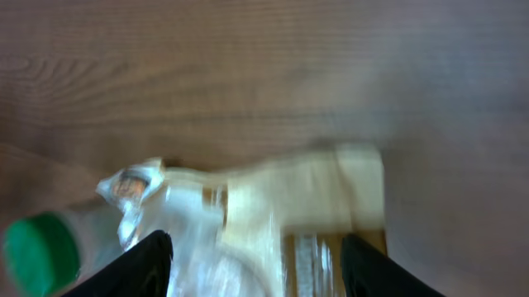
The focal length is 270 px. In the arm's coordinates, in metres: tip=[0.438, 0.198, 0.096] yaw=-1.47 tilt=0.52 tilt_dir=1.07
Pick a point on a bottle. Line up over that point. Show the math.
Bottle: pixel (61, 242)
Going straight down, the gripper lands at: (319, 185)
Error right in the picture ~ -0.195 m
Error up in the picture ~ -0.060 m
Picture right, in the arm's axes = (cos(yaw), sin(yaw)) = (cos(-1.47), sin(-1.47)) = (0.101, -0.995)
Picture up, in the arm's axes = (-sin(yaw), cos(yaw)) = (0.995, 0.101)
Move = error right * picture right + error up * picture up = -0.195 * (0.101, -0.995) + (-0.060) * (0.995, 0.101) = (-0.079, 0.188) m
Target = tip + move = (0.438, 0.198) + (-0.079, 0.188) = (0.359, 0.386) m
Distance to move = sqrt((-0.079)**2 + 0.188**2) = 0.204 m
Already lined up (within 0.02 m)? 0.204 >= 0.02, so no
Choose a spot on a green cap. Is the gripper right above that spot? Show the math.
Green cap: pixel (41, 252)
Going straight down, the gripper lands at: (319, 185)
Error right in the picture ~ -0.203 m
Error up in the picture ~ -0.065 m
Picture right, in the arm's axes = (cos(yaw), sin(yaw)) = (cos(-1.47), sin(-1.47)) = (0.101, -0.995)
Picture up, in the arm's axes = (-sin(yaw), cos(yaw)) = (0.995, 0.101)
Move = error right * picture right + error up * picture up = -0.203 * (0.101, -0.995) + (-0.065) * (0.995, 0.101) = (-0.085, 0.195) m
Target = tip + move = (0.438, 0.198) + (-0.085, 0.195) = (0.353, 0.393) m
Distance to move = sqrt((-0.085)**2 + 0.195**2) = 0.213 m
Lined up (within 0.02 m)? 0.213 >= 0.02, so no
